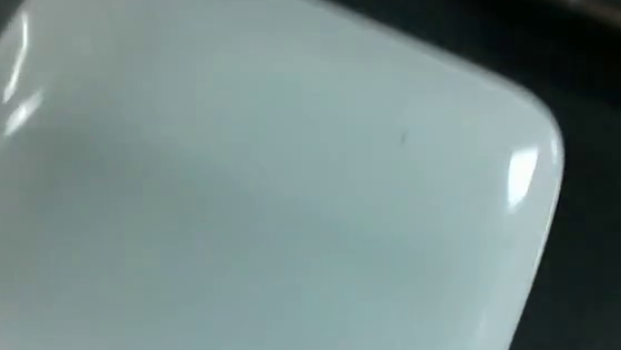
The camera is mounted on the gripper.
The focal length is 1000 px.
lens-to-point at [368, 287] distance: 400 mm
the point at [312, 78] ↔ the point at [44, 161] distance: 118 mm
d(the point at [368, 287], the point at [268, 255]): 43 mm
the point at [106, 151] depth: 428 mm
